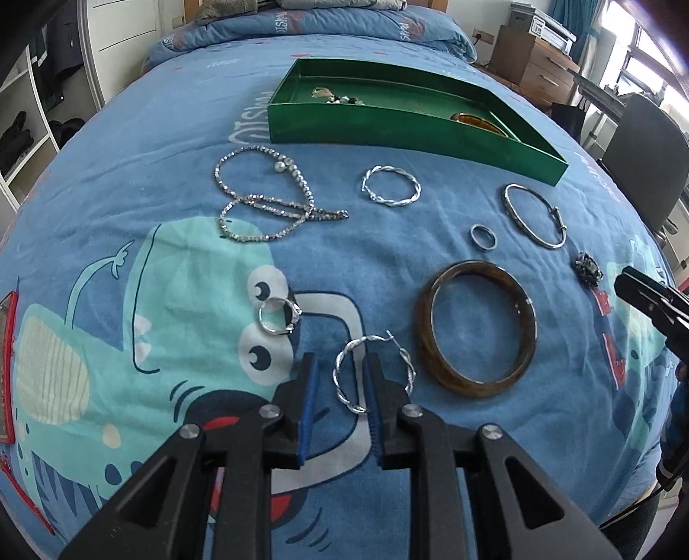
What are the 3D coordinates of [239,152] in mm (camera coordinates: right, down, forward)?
(-83, -102, 182)

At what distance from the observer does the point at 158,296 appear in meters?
0.121

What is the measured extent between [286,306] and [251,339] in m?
0.024

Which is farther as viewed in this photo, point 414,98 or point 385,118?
point 414,98

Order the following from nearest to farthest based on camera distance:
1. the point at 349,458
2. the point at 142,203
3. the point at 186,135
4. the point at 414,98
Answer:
the point at 349,458 → the point at 142,203 → the point at 186,135 → the point at 414,98

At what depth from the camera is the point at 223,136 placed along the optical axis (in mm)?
195

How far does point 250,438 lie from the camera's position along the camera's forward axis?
0.060 metres

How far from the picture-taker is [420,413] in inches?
2.83

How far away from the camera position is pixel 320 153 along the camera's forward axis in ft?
0.610

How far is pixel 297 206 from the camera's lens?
157mm

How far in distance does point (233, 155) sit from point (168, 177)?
57 mm

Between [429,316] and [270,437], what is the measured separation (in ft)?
0.296

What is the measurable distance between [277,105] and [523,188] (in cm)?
22.0

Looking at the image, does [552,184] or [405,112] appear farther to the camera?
[552,184]

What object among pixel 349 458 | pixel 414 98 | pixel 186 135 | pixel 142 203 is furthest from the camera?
pixel 414 98

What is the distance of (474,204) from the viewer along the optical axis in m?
0.173

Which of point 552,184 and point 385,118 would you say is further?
point 552,184

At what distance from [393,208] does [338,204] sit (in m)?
0.035

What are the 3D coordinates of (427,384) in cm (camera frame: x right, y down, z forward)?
(3.9, 4.9, 11.4)

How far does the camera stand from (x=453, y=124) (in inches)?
6.91

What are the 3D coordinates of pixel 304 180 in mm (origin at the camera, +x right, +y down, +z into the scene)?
(-27, -67, 168)

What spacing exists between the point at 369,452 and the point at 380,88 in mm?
392

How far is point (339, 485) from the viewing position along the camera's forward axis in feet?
0.295
